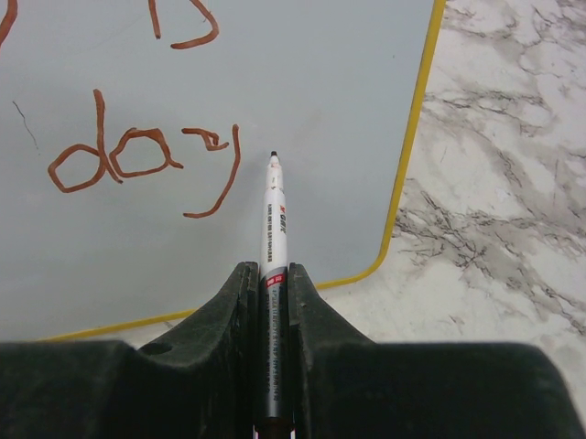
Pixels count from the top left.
Input: is the surface at (109, 243) nearer to camera compared to the white marker at (274, 215)
Reply YES or NO.
Output: NO
Input: What is the distance between the surface at (109, 243) and the white marker at (274, 215), measured point to point? Measure in inches.
Output: 4.1
Input: How long would a straight line from the surface at (577, 372) to the surface at (324, 20) be? Measure in inches.
Output: 14.4
